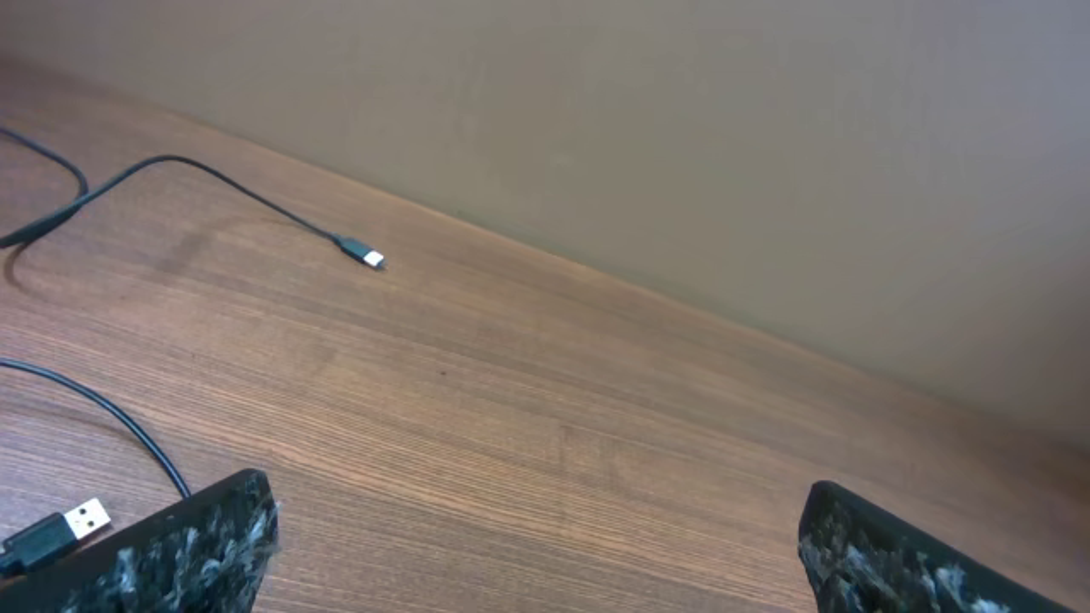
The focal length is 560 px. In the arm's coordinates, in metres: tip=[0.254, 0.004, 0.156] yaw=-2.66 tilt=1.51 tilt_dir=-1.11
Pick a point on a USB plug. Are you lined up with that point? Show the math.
USB plug: pixel (46, 542)
Going straight down, the gripper lands: below the picture
Offset right in the picture ≈ -0.140 m
Offset up in the picture ≈ 0.070 m
Picture right, in the arm's axes = (cos(yaw), sin(yaw)) = (cos(-2.66), sin(-2.66)) = (-0.886, -0.463)
Picture up, in the arm's axes = (-sin(yaw), cos(yaw)) = (0.463, -0.886)
Move = offset right × picture right + offset up × picture up = -0.140 × (-0.886, -0.463) + 0.070 × (0.463, -0.886) = (0.156, 0.003) m
New position = tip + move = (0.254, 0.004) + (0.156, 0.003) = (0.410, 0.007) m
Length of the move = √(0.156² + 0.003²) = 0.156 m
Lined up (within 0.02 m)? 0.156 ≥ 0.02, so no
